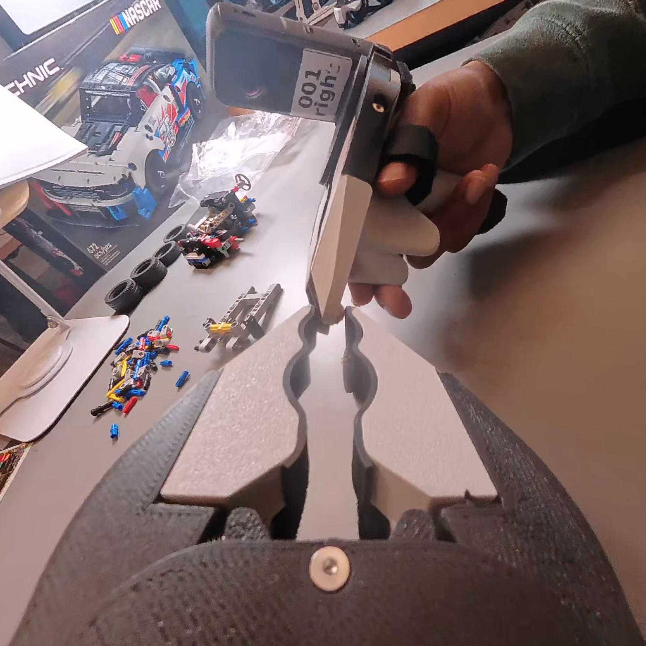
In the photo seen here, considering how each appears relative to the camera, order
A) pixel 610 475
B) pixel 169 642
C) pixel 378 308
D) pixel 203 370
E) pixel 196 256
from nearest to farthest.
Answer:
pixel 169 642
pixel 610 475
pixel 378 308
pixel 203 370
pixel 196 256

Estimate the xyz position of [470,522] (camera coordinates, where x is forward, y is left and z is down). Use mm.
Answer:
(57, -27, 36)

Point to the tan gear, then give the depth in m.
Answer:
[335, 318], 0.149 m

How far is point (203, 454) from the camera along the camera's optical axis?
2.79 inches

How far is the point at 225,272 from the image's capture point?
15.81 inches

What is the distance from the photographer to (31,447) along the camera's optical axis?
33.9 centimetres

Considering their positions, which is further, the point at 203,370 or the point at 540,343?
the point at 203,370

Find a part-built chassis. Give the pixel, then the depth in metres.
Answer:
(219, 223), 0.424 metres

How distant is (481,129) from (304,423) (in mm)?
202

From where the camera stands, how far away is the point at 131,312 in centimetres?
44.5

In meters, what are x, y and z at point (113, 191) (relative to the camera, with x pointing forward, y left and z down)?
(0.571, 0.344, -0.212)

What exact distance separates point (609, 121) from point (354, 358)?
29.9 cm

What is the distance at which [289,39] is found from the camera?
0.191 m

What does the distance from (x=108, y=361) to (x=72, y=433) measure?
8.8 centimetres

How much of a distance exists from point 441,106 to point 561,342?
140 mm

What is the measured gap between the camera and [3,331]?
219.5cm

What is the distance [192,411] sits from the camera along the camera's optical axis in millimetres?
82

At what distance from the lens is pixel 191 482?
0.214 ft

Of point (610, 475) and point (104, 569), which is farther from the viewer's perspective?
point (610, 475)
